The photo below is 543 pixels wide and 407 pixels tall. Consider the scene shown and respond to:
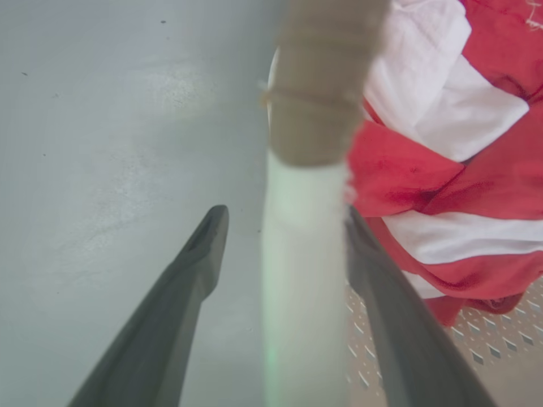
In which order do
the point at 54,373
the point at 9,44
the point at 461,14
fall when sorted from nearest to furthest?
the point at 461,14 < the point at 9,44 < the point at 54,373

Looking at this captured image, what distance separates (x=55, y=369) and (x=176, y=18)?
327mm

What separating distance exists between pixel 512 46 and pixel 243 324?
0.304 metres

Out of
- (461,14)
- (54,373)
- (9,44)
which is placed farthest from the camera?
(54,373)

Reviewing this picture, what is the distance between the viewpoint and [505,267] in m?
0.151

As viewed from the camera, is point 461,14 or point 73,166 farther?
point 73,166

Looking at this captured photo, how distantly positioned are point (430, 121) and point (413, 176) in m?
0.041

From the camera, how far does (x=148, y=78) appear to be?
18.5cm

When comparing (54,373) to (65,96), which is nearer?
(65,96)

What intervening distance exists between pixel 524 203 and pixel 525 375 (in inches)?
4.39

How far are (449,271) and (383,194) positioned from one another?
0.060m

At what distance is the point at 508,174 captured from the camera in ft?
0.471

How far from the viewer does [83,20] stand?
170 mm

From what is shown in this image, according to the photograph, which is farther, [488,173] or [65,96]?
[65,96]

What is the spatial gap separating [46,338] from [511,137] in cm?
39.0

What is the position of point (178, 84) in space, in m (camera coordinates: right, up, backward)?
(-0.062, 0.080, -0.187)

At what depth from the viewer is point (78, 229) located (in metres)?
0.220

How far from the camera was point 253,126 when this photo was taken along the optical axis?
7.78 inches

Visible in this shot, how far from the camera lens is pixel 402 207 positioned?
0.168 metres

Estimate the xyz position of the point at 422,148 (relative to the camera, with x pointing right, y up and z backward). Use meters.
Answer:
(0.086, 0.032, -0.151)

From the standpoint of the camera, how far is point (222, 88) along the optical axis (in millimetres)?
188

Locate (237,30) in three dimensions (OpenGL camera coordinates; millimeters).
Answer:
(-22, 111, -174)

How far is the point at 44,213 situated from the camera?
0.704 feet
